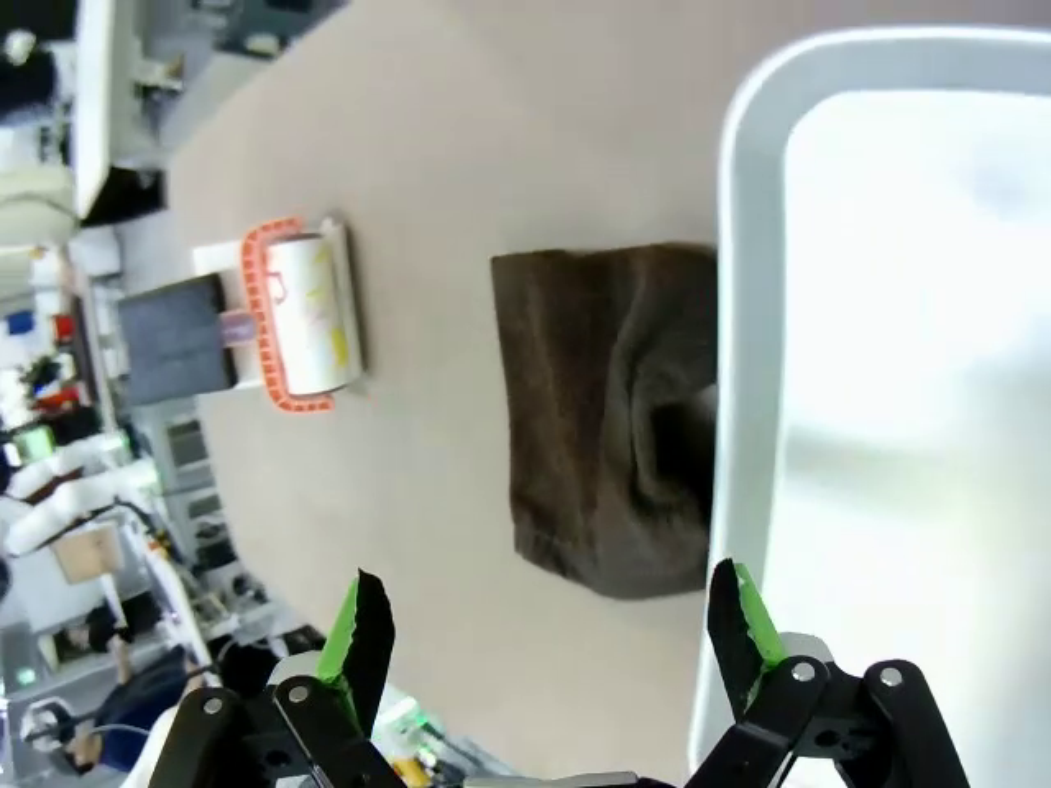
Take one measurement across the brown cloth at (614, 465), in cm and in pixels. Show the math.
Actual size ≈ 15.9 cm
Edges: (603, 251), (622, 597)
Size in pixels = √((622 - 603)² + (597 - 251)²) = 347 px
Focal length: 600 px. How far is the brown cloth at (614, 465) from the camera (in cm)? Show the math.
Distance = focal length · actual size / size in pixels = 600 · 15.9 / 347 = 27.5 cm
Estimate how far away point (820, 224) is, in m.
0.192
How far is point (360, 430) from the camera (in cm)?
44.8
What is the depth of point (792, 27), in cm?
17.6
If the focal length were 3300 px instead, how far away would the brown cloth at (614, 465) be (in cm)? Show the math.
Distance = focal length · actual size / size in pixels = 3300 · 15.9 / 347 = 151.2 cm
